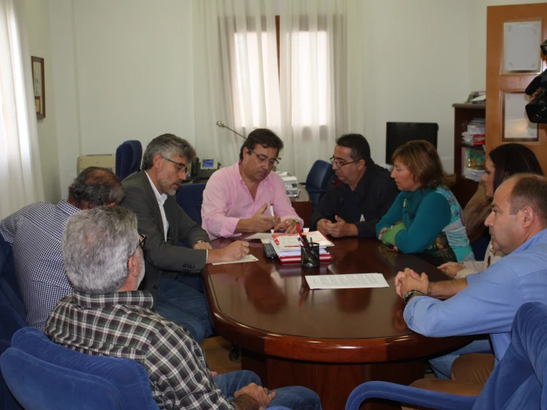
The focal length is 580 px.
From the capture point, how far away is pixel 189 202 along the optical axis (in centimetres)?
366

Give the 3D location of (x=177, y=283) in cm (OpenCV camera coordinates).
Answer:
(-51, 41, 305)

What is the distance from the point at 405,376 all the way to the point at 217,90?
453cm

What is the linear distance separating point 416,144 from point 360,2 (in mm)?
3817

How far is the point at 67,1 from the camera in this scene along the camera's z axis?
19.0 ft

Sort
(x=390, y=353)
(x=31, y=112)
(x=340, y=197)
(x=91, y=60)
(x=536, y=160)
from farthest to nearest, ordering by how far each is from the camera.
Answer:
(x=91, y=60)
(x=31, y=112)
(x=340, y=197)
(x=536, y=160)
(x=390, y=353)

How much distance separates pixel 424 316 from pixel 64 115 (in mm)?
5069

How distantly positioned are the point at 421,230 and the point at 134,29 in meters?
4.50

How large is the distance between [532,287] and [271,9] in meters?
5.08

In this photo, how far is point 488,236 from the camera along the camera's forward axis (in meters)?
3.34

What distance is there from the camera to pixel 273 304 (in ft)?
6.53

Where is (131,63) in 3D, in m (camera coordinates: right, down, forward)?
(-1.49, -1.50, 6.13)

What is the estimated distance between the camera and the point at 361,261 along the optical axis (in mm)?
2541

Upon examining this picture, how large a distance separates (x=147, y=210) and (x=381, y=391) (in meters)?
1.50

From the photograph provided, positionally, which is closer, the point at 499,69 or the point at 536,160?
the point at 536,160

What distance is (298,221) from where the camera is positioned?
3.38 m

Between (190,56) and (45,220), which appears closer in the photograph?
(45,220)

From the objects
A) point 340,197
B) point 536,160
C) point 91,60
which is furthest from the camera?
point 91,60

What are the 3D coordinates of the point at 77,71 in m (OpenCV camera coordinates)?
(-2.04, -1.38, 6.03)

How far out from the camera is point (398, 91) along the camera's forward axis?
649 cm

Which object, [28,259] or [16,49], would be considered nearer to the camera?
[28,259]

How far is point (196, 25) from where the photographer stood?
19.9 feet

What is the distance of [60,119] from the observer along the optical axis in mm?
5878
